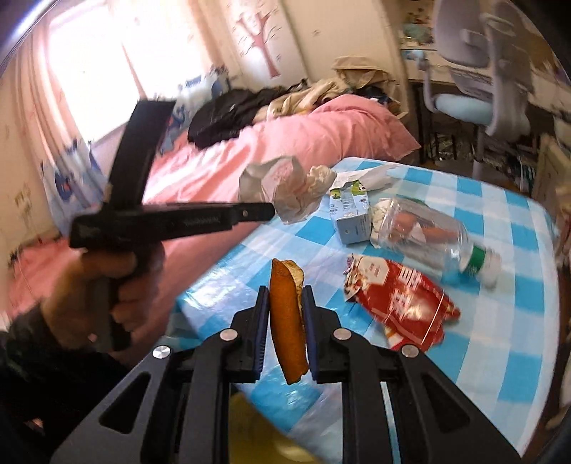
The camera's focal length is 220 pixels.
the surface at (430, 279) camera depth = 0.22 m
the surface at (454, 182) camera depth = 0.33 m
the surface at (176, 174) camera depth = 0.85 m
